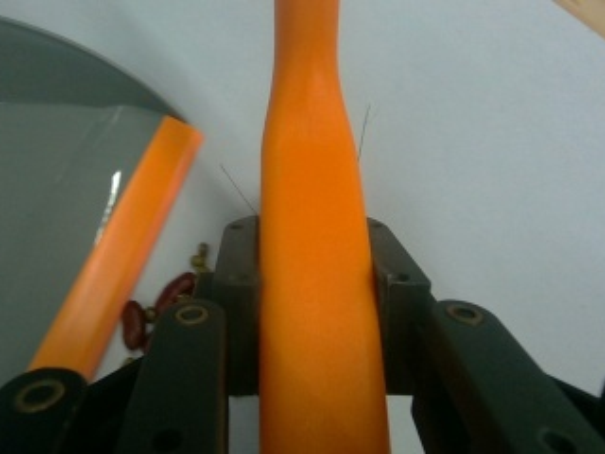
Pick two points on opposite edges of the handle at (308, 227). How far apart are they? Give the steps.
Physical size ≈ 2.3 cm
Edges: (260, 229), (367, 225)
Size in the image = sqrt((367 - 260)^2 + (229 - 225)^2) = 107 px
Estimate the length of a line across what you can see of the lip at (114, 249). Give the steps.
Physical size ≈ 1.8 cm
Edges: (98, 241), (145, 264)
Size in the image = sqrt((145 - 98)^2 + (264 - 241)^2) = 52 px
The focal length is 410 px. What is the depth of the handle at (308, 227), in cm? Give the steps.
Distance from the camera = focal length * physical size / size in the image = 410 * 2.3 / 107 = 8.8 cm
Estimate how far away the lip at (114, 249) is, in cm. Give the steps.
Distance from the camera = focal length * physical size / size in the image = 410 * 1.8 / 52 = 14.2 cm
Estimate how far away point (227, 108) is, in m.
0.176
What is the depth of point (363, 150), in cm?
17.6
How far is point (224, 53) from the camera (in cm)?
18.8
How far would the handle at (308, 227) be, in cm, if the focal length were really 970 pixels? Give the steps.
Distance from the camera = focal length * physical size / size in the image = 970 * 2.3 / 107 = 20.9 cm
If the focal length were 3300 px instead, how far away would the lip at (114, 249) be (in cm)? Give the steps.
Distance from the camera = focal length * physical size / size in the image = 3300 * 1.8 / 52 = 114.2 cm
